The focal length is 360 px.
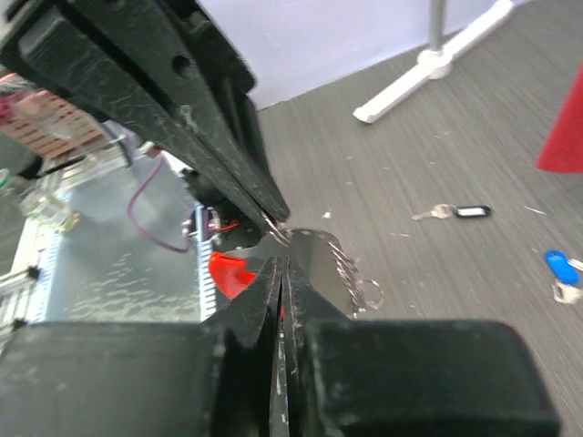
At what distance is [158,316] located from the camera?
0.594m

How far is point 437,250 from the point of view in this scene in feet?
1.637

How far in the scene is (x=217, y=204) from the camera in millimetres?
571

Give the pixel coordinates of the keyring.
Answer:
(351,274)

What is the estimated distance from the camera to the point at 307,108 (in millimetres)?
740

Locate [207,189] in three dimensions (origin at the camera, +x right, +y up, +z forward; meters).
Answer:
(-0.118, 0.049, 0.532)

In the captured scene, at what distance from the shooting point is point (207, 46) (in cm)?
17.3

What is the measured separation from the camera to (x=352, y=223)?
56.7cm

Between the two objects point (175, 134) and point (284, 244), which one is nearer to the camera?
point (175, 134)

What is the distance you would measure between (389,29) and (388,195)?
1.351ft

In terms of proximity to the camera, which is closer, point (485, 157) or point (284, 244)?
point (284, 244)

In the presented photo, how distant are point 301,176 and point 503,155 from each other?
1.058 ft

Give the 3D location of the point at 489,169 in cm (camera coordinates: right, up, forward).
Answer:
(30.6, 8.0, 53.5)

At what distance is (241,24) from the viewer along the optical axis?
684mm

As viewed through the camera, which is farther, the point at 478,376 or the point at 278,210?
the point at 278,210

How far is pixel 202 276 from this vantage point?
60.7 centimetres

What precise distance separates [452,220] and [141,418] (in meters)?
0.542

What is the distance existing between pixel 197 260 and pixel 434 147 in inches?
17.53
